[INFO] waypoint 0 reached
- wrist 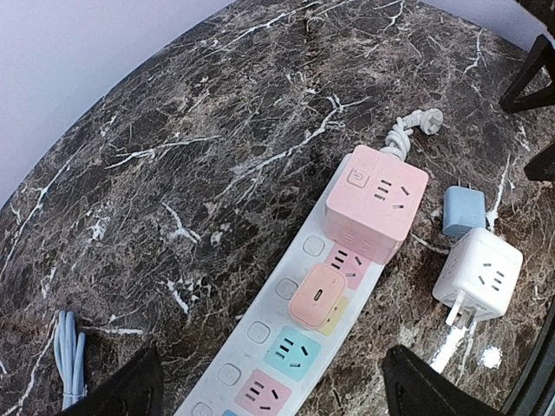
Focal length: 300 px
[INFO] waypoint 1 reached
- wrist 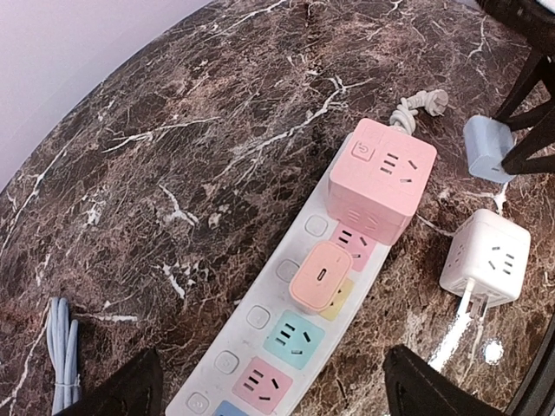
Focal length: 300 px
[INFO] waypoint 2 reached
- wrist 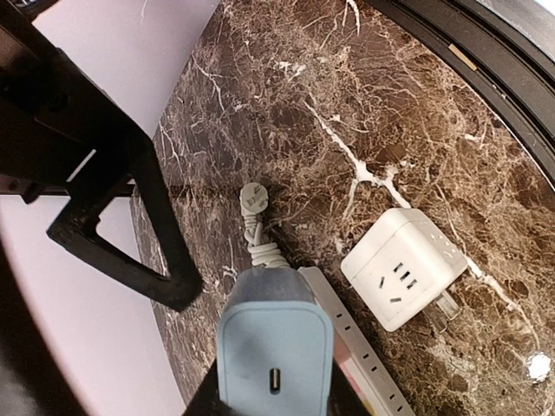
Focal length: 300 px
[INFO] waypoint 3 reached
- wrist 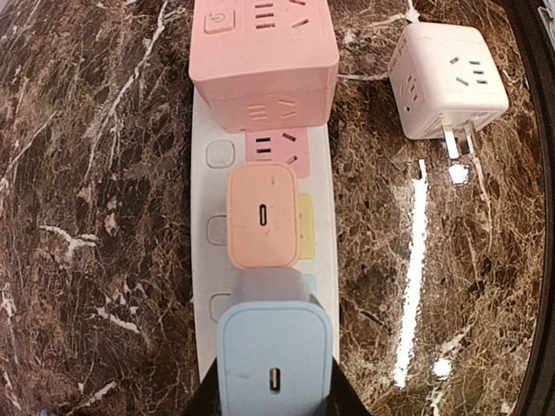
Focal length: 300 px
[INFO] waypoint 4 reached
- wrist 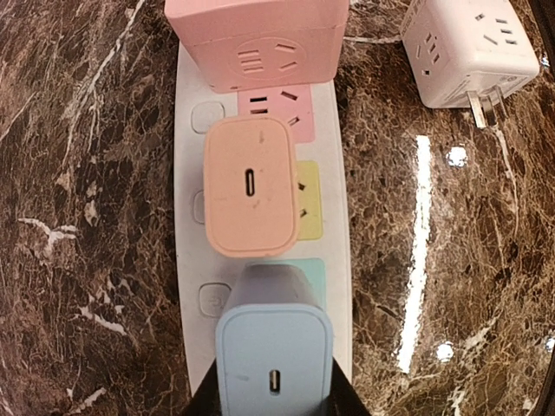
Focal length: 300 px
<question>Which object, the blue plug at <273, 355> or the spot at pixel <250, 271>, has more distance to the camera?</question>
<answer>the spot at pixel <250, 271></answer>
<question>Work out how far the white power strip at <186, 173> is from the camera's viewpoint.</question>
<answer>131 millimeters</answer>
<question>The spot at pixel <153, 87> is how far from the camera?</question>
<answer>170 millimeters</answer>
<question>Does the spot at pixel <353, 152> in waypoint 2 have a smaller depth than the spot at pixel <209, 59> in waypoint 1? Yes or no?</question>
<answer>yes</answer>
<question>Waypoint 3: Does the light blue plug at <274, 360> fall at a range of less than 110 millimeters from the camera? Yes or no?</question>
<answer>yes</answer>
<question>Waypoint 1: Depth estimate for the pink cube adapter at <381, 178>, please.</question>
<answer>175 millimeters</answer>
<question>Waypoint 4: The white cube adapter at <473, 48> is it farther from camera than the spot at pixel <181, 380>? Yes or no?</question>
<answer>no</answer>
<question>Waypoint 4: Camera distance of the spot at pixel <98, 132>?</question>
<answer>172 millimeters</answer>
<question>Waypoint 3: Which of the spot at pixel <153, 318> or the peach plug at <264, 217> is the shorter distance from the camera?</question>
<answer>the peach plug at <264, 217></answer>
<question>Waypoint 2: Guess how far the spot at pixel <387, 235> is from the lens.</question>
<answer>162 millimeters</answer>
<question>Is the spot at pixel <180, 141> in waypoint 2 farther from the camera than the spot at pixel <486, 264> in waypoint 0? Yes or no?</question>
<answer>yes</answer>
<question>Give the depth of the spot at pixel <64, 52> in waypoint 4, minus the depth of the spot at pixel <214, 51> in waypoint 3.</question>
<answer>78 millimeters</answer>
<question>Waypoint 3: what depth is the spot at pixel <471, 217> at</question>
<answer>170 millimeters</answer>
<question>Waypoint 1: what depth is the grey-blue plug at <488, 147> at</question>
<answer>175 millimeters</answer>
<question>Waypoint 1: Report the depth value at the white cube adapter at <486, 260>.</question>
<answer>170 millimeters</answer>
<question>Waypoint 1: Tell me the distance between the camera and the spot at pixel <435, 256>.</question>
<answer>232 millimeters</answer>
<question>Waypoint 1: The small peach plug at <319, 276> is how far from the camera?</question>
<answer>172 millimeters</answer>
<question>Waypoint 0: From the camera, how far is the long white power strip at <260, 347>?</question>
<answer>214 millimeters</answer>
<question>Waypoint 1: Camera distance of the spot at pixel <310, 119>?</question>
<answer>316 millimeters</answer>
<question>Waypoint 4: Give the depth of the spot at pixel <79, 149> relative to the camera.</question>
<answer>173 millimeters</answer>
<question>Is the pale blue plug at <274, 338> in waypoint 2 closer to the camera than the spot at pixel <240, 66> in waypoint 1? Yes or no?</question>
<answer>yes</answer>
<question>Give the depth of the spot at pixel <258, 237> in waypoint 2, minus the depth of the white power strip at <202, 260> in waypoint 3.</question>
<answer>153 millimeters</answer>
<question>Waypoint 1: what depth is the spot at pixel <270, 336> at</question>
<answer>201 millimeters</answer>
